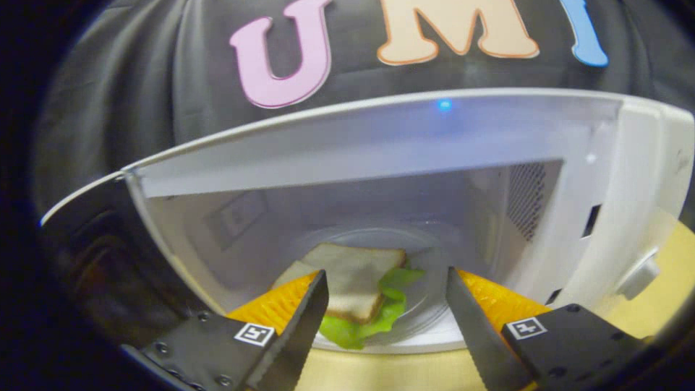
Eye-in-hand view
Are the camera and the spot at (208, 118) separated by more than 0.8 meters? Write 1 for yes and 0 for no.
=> 0
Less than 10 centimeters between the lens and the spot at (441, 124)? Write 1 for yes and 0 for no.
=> 1
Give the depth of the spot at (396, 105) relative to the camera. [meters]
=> Depth: 0.072 meters.
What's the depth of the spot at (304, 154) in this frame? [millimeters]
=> The depth is 89 millimeters.
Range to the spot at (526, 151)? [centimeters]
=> Roughly 6.9 centimeters from the viewpoint.
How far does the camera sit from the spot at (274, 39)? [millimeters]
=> The camera is 369 millimeters from the spot at (274, 39).
